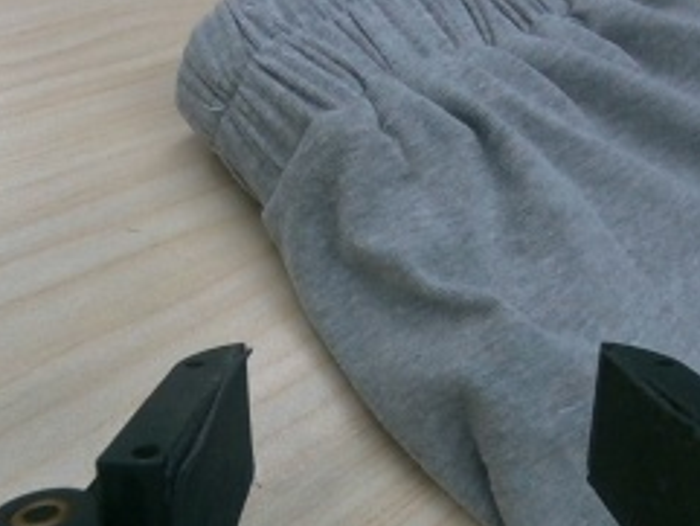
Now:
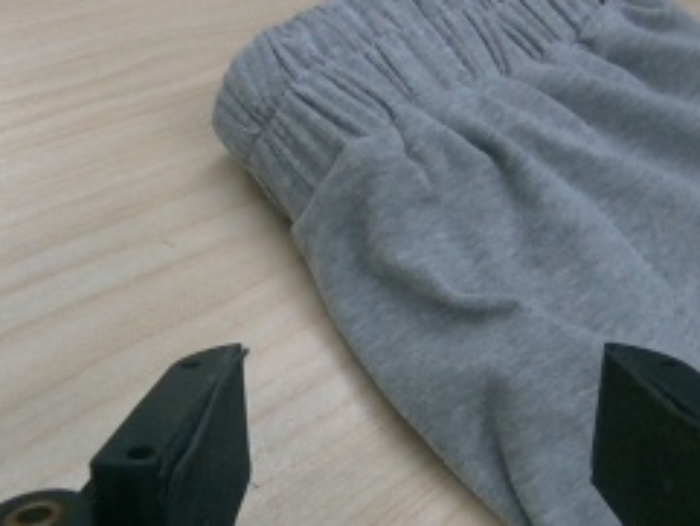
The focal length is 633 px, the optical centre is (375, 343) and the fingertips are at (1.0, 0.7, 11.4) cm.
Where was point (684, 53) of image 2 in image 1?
[682, 32]
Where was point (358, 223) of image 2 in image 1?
[328, 206]
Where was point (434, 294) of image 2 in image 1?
[407, 285]
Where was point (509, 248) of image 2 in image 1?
[491, 232]
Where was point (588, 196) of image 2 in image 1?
[573, 181]
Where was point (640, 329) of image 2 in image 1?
[623, 328]
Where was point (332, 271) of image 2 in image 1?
[301, 260]
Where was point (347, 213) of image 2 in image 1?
[316, 195]
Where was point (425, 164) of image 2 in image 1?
[401, 138]
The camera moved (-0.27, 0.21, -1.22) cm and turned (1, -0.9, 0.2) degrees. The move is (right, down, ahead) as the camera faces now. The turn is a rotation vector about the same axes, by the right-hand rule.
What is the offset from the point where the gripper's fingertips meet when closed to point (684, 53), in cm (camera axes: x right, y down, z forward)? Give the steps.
Match in image 1: (682, 32)
Lens distortion: small
Corrected for the turn = (682, 32) rotated by (-1, 0.9, -0.2) degrees = (691, 42)
Parallax in y = 42 - 53 = -11 px
Pixels from centre = 42 - 343 = -301 px
Depth = (focal length · move down - pixels from centre · move ahead) / parallax = (633 · 0.21 - (-301) · (-1.22)) / (-11) = (132.93 - 367.22) / (-11) = -234.29 / (-11) = 21.3 cm
Right of the camera ≈ 10.5 cm
Down from the camera ≈ -9.9 cm
From the fingertips = (right, down, depth) - fingertips = (10.5, -9.9, 21.3) - (1.0, 0.7, 11.4) = (9.5, -10.6, 9.9) cm
Between the fingers? no
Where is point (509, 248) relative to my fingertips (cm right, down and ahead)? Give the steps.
Match in image 1: (491, 232)
Lens distortion: small
Corrected for the turn = (491, 232) rotated by (-1, 0.9, -0.2) degrees = (501, 243)
Parallax in x = 501 - 509 = -8 px, too small to triangulate
Depth by eye ≈ 17.6 cm
Right of the camera = (x - centre x) · depth / focal length = (509 - 375) · 17.6 / 633 = 3.7 cm
Down from the camera = (y - centre y) · depth / focal length = (248 - 343) · 17.6 / 633 = -2.6 cm
From the fingertips = (right, down, depth) - fingertips = (3.7, -2.6, 17.6) - (1.0, 0.7, 11.4) = (2.7, -3.3, 6.2) cm
Between the fingers? no
